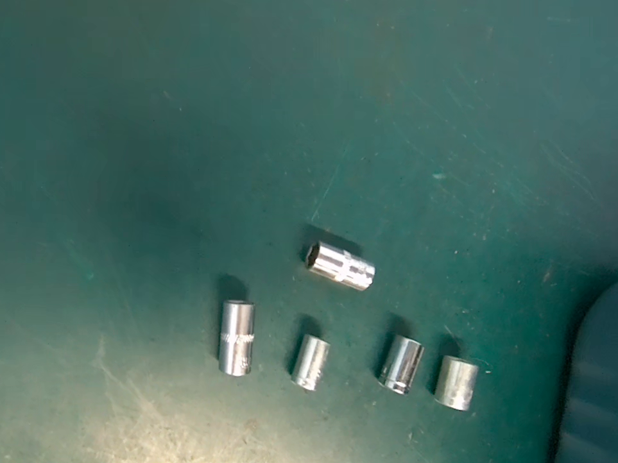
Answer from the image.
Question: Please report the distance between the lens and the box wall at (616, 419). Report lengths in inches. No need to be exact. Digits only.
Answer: 8

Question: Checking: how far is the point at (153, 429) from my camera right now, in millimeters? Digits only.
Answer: 155

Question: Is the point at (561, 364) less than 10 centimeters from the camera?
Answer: no

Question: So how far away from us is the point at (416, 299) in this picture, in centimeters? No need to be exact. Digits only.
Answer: 19

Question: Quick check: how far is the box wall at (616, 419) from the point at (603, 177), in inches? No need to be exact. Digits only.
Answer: 4

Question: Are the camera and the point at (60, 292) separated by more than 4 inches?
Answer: yes

